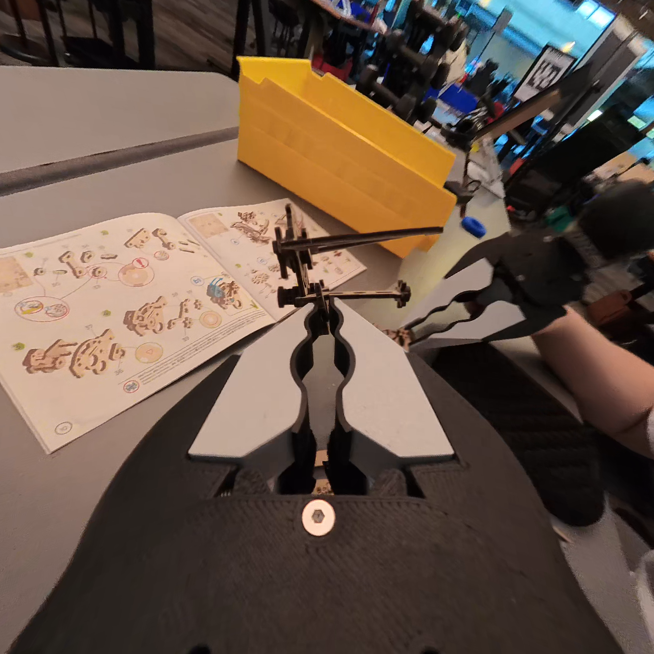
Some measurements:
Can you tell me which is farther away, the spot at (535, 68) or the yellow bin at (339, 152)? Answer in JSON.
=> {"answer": "spot at (535, 68)"}
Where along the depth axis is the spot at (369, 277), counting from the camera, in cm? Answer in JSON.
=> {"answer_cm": 33.0}
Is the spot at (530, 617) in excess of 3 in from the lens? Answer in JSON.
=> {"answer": false}
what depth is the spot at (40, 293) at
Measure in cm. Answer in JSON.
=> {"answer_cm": 17.2}
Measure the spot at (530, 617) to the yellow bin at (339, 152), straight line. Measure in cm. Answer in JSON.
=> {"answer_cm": 36.7}
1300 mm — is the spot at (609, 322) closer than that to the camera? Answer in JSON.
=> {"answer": false}
